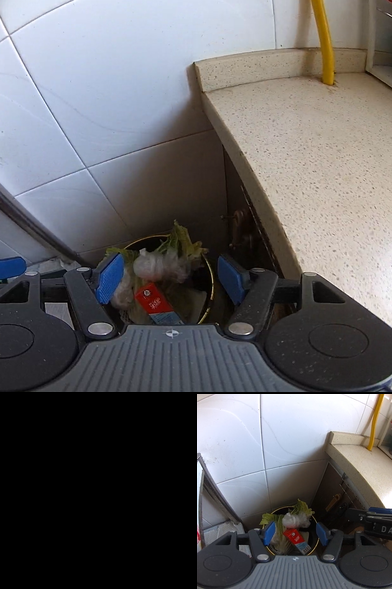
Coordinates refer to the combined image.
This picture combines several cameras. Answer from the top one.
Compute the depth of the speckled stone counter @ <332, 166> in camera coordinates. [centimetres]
18.6

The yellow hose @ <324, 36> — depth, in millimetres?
234

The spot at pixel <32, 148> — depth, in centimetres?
29.8

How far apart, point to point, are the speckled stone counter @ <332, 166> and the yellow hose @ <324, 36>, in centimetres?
20.5

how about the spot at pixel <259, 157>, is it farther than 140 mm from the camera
yes

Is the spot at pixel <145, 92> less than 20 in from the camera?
yes

